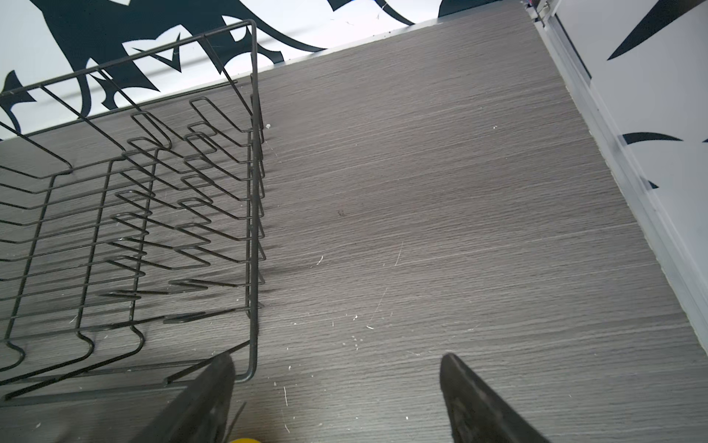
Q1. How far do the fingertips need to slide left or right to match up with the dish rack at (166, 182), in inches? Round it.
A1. For the dish rack at (166, 182): 11 inches left.

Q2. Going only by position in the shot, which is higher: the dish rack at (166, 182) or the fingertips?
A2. In the shot, the dish rack at (166, 182) appears higher than the fingertips.

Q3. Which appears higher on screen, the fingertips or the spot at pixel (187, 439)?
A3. The fingertips are higher in the 2D image.

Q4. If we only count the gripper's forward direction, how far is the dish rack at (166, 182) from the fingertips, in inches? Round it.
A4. The dish rack at (166, 182): 12 inches.

